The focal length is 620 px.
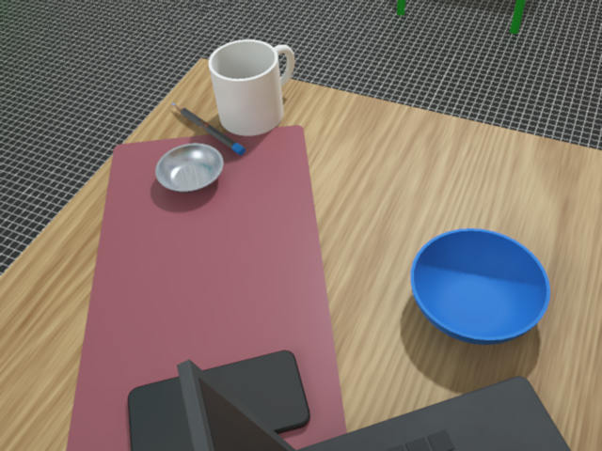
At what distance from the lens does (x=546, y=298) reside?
0.54 m

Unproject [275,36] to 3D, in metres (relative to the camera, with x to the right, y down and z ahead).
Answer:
(-0.087, -0.636, 2.068)

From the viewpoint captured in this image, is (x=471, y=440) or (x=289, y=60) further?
(x=289, y=60)

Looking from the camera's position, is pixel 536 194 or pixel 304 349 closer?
pixel 304 349

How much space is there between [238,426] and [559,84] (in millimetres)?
1728

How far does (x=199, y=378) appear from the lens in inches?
13.77

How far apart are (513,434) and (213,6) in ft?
6.67

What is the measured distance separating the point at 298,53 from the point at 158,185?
1.39m

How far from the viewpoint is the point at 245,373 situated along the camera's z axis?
545 mm

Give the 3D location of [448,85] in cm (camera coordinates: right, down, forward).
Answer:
(44.0, -42.1, 184.2)

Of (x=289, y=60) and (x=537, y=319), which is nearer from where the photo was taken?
(x=537, y=319)

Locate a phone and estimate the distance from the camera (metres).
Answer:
[244,379], 0.541 metres

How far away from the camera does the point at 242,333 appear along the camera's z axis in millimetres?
581

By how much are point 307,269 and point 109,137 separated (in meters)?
1.32

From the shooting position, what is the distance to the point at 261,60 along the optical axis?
2.514 ft

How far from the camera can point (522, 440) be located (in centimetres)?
48.8

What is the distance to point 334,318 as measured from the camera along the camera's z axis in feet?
1.93

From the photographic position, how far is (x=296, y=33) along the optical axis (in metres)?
2.07
